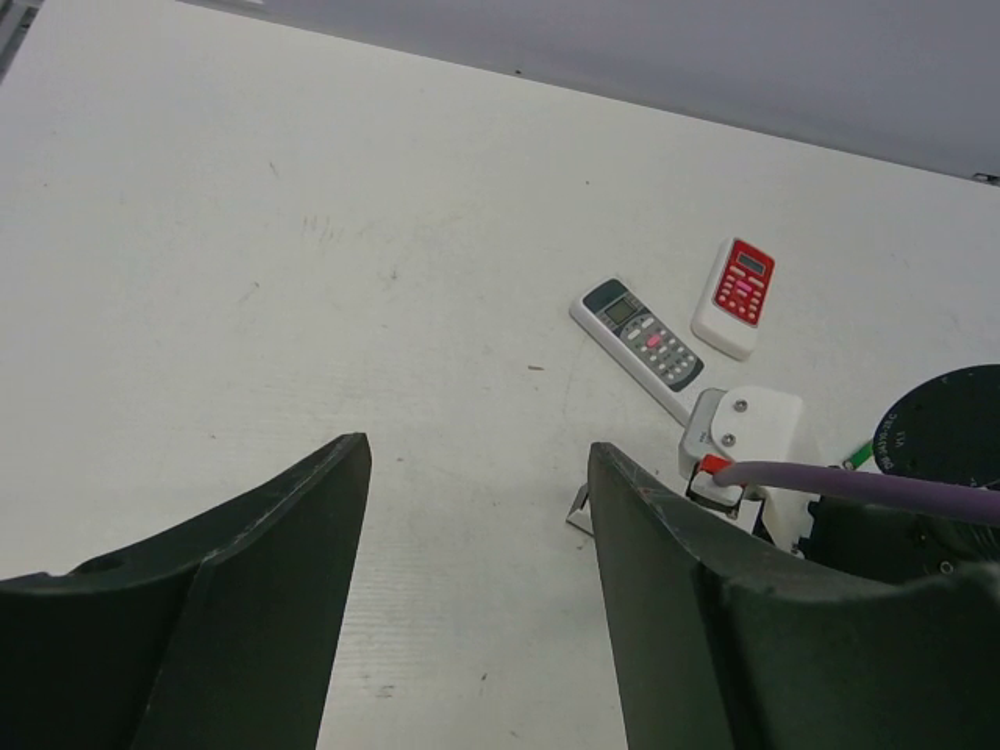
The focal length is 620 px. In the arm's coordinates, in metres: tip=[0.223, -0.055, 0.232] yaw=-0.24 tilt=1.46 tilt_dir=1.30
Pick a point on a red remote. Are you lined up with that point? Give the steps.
Red remote: pixel (736, 297)
Going straight down, the gripper lands at: (372, 624)
Gap right in the image ≈ 0.271 m
Gap up in the image ≈ 0.277 m
Image right, in the arm's axes = (cos(yaw), sin(yaw)) = (cos(-0.24), sin(-0.24)) = (0.971, -0.238)
Image up, in the arm's axes = (-sin(yaw), cos(yaw)) = (0.238, 0.971)
Move = gap right × image right + gap up × image up = 0.271 × (0.971, -0.238) + 0.277 × (0.238, 0.971) = (0.329, 0.204) m
Target = tip + move = (0.223, -0.055) + (0.329, 0.204) = (0.552, 0.149) m
Length of the move = √(0.329² + 0.204²) = 0.387 m
Lined up (within 0.02 m)? 0.387 ≥ 0.02, so no
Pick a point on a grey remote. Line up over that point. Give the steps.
Grey remote: pixel (641, 333)
Going straight down, the gripper lands at: (372, 624)
Gap right in the image ≈ 0.174 m
Gap up in the image ≈ 0.219 m
Image right, in the arm's axes = (cos(yaw), sin(yaw)) = (cos(-0.24), sin(-0.24)) = (0.971, -0.238)
Image up, in the arm's axes = (-sin(yaw), cos(yaw)) = (0.238, 0.971)
Move = gap right × image right + gap up × image up = 0.174 × (0.971, -0.238) + 0.219 × (0.238, 0.971) = (0.221, 0.171) m
Target = tip + move = (0.223, -0.055) + (0.221, 0.171) = (0.444, 0.116) m
Length of the move = √(0.221² + 0.171²) = 0.279 m
Lined up already (within 0.02 m)? 0.279 ≥ 0.02, so no
